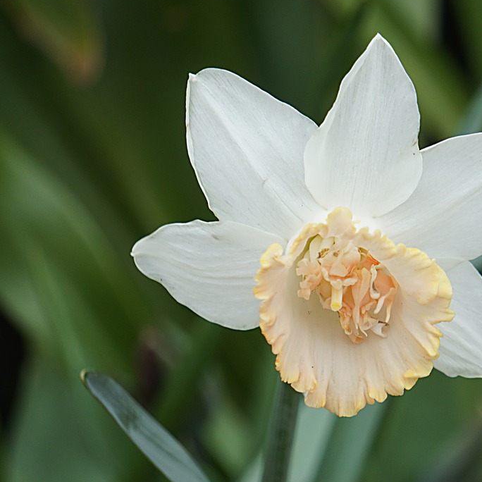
How long is the flower center at [348, 285] in centimeters? Answer: 2.5 centimetres
Grasp planning: width of the white petal at [367, 138] in centimeters? Answer: 2.2 centimetres
Before I go further, how long is the white petal at [367, 138] in centimeters? Answer: 3.7 centimetres
